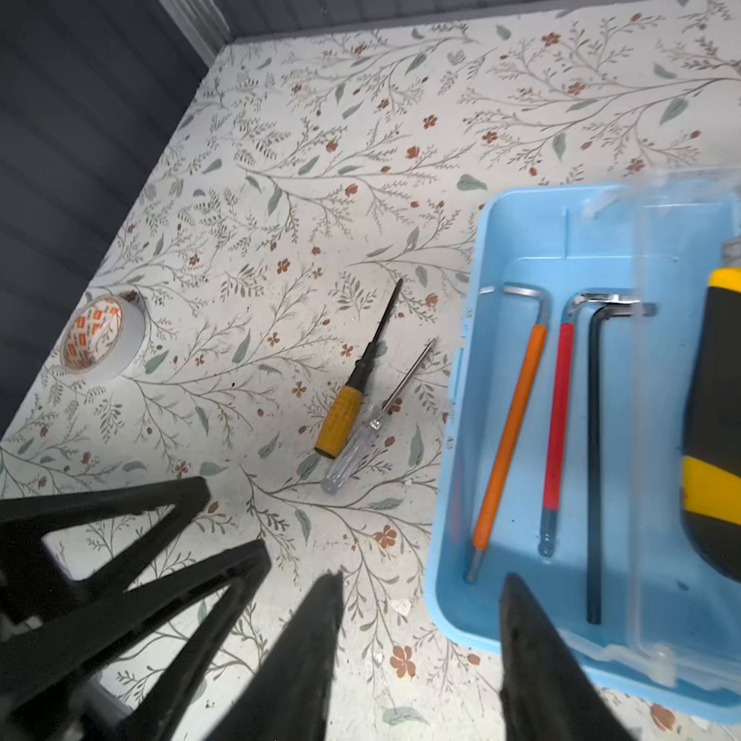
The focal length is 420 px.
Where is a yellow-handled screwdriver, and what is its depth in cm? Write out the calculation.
Position in the image: (348, 402)
Endpoints: (324, 455), (401, 278)
Apparent size = √((401 − 324)² + (455 − 278)²) = 193 px
Physical size ≈ 16.2 cm
Depth = focal length × physical size ÷ apparent size = 420 × 16.2 ÷ 193 = 35.3 cm
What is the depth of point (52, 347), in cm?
54.7
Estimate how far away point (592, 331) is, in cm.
31.0
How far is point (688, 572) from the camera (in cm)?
24.7
